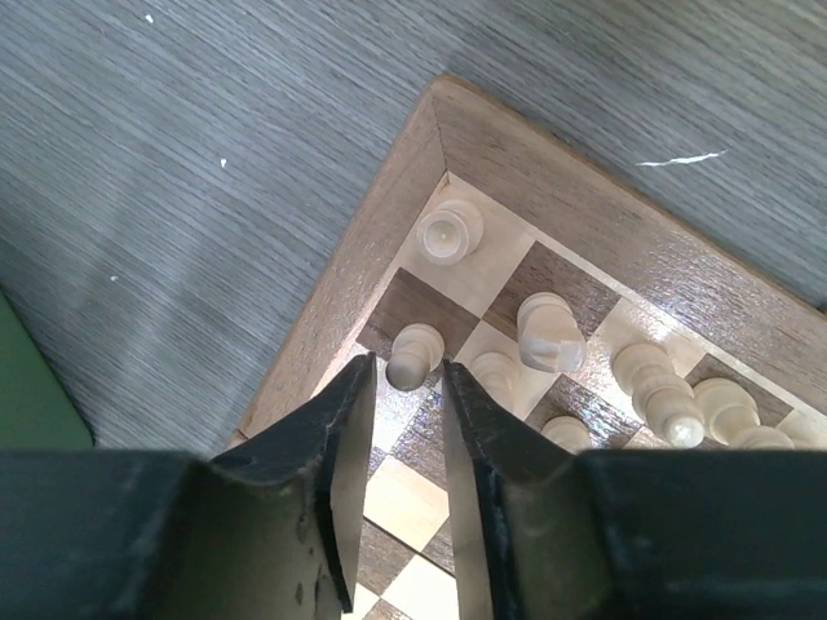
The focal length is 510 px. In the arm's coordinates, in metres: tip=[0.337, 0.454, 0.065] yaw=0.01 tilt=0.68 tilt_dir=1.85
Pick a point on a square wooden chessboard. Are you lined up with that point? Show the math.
Square wooden chessboard: at (570, 233)
Going straight down, the gripper lands at: (405, 370)
Error right in the image ≈ 0.044 m
Error up in the image ≈ 0.040 m
Image right, in the arm's axes = (cos(yaw), sin(yaw)) = (cos(0.01), sin(0.01)) = (1.000, 0.010)
Image up, in the arm's axes = (-sin(yaw), cos(yaw)) = (-0.010, 1.000)
Move = error right × image right + error up × image up = 0.044 × (1.000, 0.010) + 0.040 × (-0.010, 1.000) = (0.044, 0.040) m
New position = tip + move = (0.337, 0.454) + (0.044, 0.040) = (0.381, 0.494) m
Length of the move = √(0.044² + 0.040²) = 0.059 m
Lined up (within 0.02 m)? 0.059 ≥ 0.02, so no
